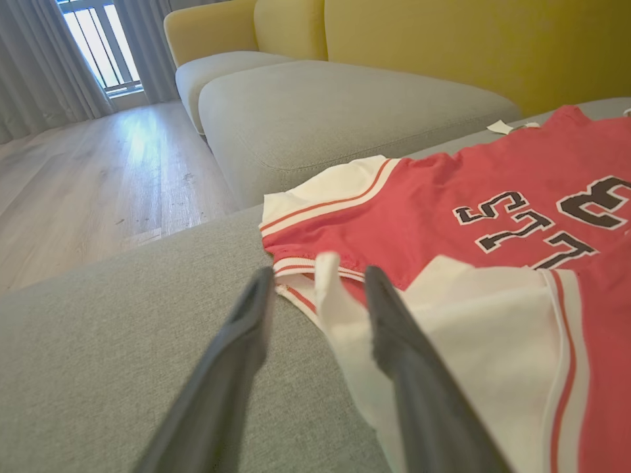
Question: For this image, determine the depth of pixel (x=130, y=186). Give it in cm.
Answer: About 147.2 centimeters.

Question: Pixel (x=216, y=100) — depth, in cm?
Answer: About 106.9 centimeters.

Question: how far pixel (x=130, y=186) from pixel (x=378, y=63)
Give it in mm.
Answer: About 1179 millimeters.

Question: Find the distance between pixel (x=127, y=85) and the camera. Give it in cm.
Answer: About 312.7 centimeters.

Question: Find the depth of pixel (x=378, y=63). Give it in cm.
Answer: About 113.1 centimeters.

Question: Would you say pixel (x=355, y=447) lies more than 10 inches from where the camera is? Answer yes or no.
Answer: No.

